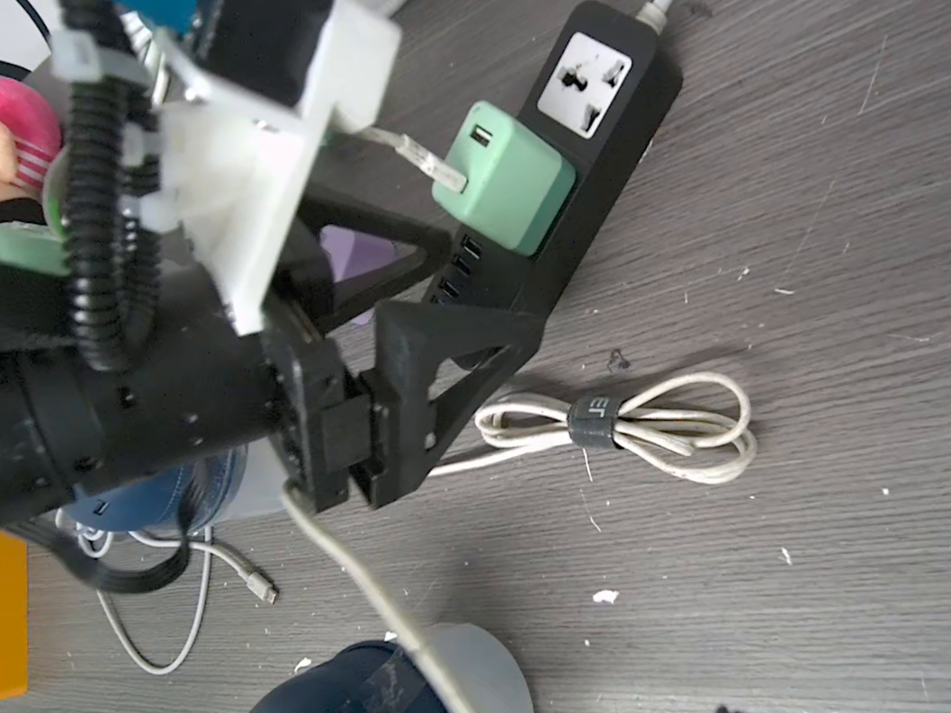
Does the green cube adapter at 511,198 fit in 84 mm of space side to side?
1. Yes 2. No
1. Yes
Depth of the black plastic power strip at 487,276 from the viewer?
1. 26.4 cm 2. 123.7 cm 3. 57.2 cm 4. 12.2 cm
1. 26.4 cm
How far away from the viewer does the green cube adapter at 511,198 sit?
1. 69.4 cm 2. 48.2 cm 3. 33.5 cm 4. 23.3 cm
4. 23.3 cm
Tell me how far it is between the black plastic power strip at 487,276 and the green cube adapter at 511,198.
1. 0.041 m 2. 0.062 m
1. 0.041 m
